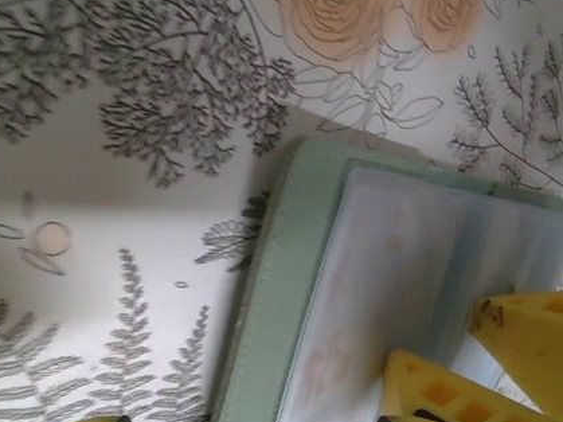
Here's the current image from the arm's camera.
The surface at column 316, row 122 appears at a camera distance of 138 mm.
By my estimate, the surface at column 131, row 118 is 107 mm from the camera.
The nearer to the camera, of the open card holder located at column 274, row 356 and the surface at column 135, row 8, is the surface at column 135, row 8.
The surface at column 500, row 346 appears at a camera distance of 198 mm.
The depth of the surface at column 120, row 410 is 123 mm.
Measured point to point, the open card holder located at column 274, row 356 and the surface at column 388, row 356 are 50 mm apart.
The distance from the camera to the surface at column 200, row 81 is 114 mm.
The surface at column 120, row 410 and the surface at column 135, row 8 sit about 91 mm from each other.
